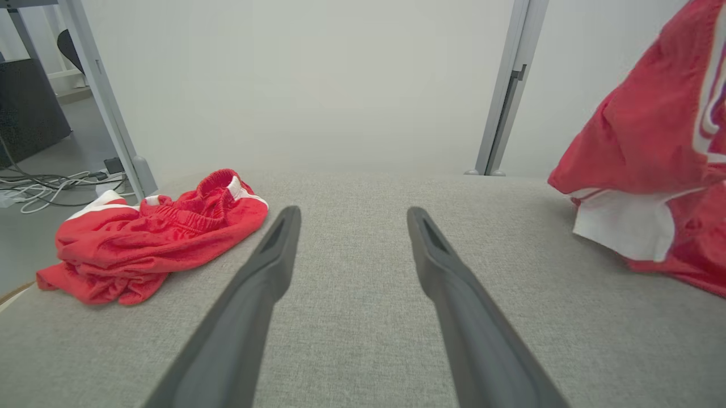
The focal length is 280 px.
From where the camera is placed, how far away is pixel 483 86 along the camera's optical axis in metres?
0.638

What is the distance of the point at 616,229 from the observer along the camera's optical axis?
26.0cm

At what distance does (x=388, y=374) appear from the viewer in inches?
7.27

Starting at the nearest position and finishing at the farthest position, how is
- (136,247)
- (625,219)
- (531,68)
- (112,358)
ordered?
(112,358) → (136,247) → (625,219) → (531,68)

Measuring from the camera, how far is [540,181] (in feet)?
1.348

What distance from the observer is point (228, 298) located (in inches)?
2.53

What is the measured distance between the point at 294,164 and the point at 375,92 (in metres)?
0.298

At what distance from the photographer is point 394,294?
236 mm

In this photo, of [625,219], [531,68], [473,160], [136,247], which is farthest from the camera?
[473,160]

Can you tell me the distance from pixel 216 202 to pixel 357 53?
0.479 meters

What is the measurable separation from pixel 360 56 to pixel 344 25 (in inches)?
2.80

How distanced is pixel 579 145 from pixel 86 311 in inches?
18.92

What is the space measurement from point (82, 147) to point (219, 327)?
6.638ft

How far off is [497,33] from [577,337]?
606 millimetres

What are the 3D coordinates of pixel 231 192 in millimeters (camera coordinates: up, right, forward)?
(3, -154, 326)

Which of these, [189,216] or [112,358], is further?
[189,216]

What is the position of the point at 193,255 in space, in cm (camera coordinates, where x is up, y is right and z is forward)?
(-5.6, -15.6, 25.4)

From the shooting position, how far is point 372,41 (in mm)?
612

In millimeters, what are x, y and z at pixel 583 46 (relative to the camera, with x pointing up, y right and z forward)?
(322, 479, 577)

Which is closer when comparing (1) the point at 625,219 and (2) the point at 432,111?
(1) the point at 625,219

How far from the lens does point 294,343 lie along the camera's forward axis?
0.204 m

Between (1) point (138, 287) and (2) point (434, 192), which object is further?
(2) point (434, 192)

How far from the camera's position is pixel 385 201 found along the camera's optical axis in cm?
36.6
